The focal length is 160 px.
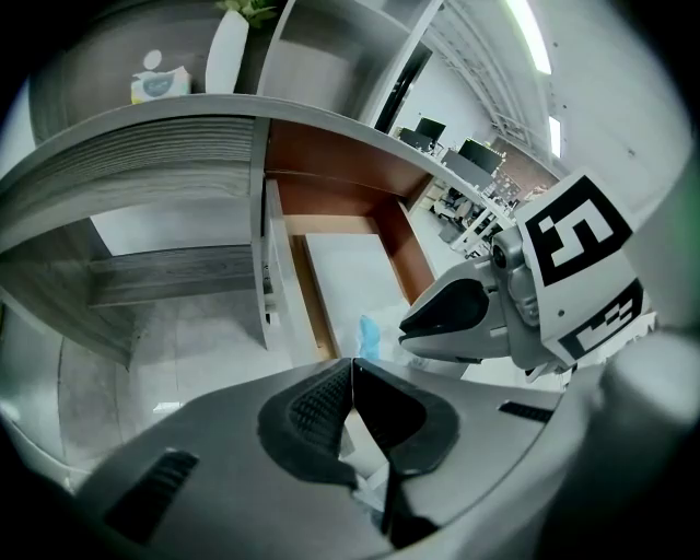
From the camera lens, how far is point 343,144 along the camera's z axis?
13.1 centimetres

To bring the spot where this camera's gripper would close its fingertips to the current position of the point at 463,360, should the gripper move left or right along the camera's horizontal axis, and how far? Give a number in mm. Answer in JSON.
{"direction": "right", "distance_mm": 77}

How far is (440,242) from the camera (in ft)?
6.65

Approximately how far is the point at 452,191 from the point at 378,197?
10.272 ft

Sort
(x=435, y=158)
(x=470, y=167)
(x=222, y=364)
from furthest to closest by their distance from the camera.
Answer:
(x=435, y=158)
(x=470, y=167)
(x=222, y=364)

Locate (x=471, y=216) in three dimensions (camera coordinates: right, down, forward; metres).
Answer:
(1.889, -1.017, 2.166)

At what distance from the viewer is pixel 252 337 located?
0.54m

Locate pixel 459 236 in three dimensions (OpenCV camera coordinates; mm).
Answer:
(1418, -575, 1905)

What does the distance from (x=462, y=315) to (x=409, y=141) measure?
3318 millimetres

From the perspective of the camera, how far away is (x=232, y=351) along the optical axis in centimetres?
49.0

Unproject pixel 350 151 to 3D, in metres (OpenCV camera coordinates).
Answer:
(-0.001, -0.129, 0.140)

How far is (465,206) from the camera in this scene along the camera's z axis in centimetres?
205.0

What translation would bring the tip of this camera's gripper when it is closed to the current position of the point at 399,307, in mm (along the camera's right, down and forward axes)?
(51, -20, 87)

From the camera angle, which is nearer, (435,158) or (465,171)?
(465,171)

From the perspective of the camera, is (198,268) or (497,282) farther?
(198,268)

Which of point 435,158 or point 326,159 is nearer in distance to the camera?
point 326,159

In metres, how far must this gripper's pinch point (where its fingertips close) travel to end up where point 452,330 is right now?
0.07

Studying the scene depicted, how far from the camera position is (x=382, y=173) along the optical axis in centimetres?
17.8

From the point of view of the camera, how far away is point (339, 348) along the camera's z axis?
146 mm

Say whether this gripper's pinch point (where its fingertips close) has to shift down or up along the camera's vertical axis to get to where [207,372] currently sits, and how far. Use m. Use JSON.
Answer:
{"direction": "down", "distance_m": 0.265}

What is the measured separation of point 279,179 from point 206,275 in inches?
17.75

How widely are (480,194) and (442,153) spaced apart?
935 millimetres

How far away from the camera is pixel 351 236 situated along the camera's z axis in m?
0.22

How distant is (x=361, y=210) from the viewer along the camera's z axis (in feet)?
0.81

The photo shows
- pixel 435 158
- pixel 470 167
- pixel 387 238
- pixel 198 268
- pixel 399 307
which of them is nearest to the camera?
pixel 399 307

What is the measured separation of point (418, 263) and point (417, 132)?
321.2cm

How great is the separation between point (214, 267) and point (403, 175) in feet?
1.77
